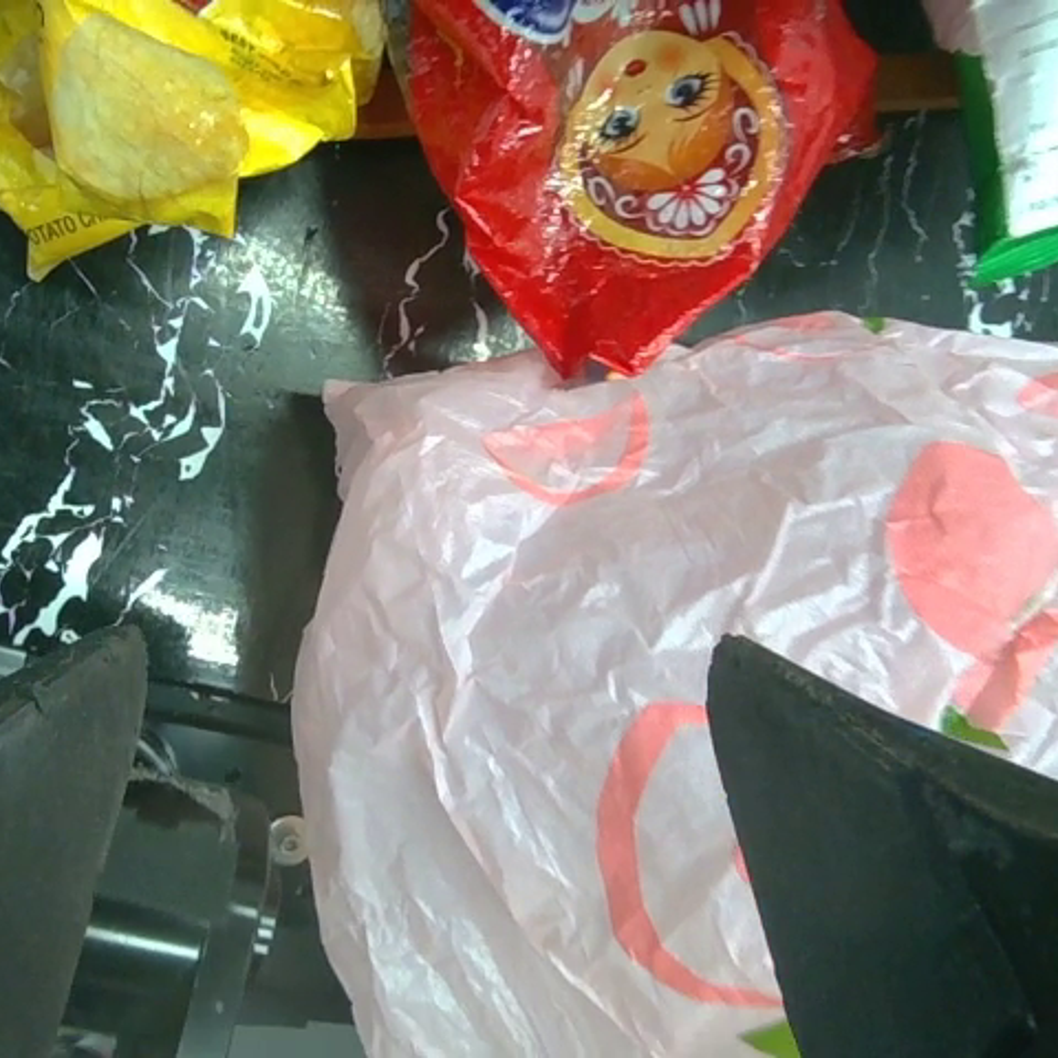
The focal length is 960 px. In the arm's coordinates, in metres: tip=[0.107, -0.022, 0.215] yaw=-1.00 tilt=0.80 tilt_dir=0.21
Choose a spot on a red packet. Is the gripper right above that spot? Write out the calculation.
Red packet: at (631, 122)
Spot straight below the gripper: (234, 511)
Error right in the picture ≈ 0.111 m
Error up in the picture ≈ 0.123 m
Picture right, in the arm's axes = (cos(yaw), sin(yaw)) = (cos(-1.00), sin(-1.00)) = (0.540, -0.841)
Picture up, in the arm's axes = (-sin(yaw), cos(yaw)) = (0.841, 0.540)
Move = error right · picture right + error up · picture up = 0.111 · (0.540, -0.841) + 0.123 · (0.841, 0.540) = (0.163, -0.027) m
Goal = tip + move = (0.107, -0.022) + (0.163, -0.027) = (0.270, -0.049) m
Length of the move = √(0.163² + (-0.027)²) = 0.165 m
Lined up (within 0.02 m)? 0.165 ≥ 0.02, so no
